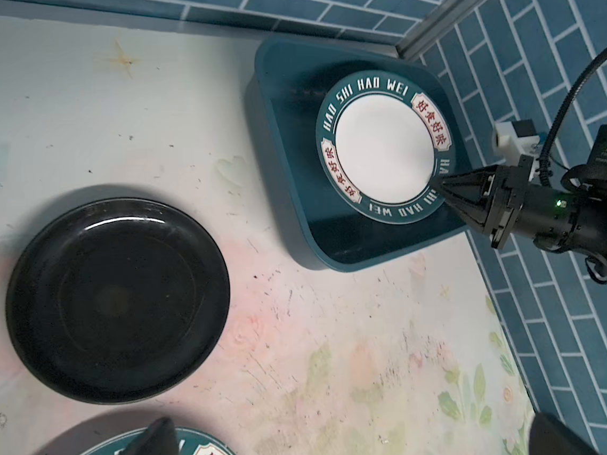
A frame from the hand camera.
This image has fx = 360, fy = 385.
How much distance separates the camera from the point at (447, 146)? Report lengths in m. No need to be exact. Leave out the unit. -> 0.45
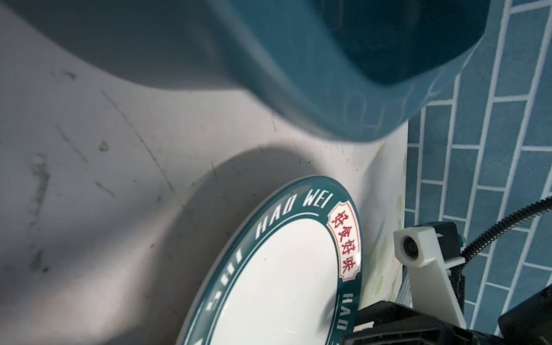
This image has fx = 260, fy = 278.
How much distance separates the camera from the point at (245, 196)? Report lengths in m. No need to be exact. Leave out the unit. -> 0.12
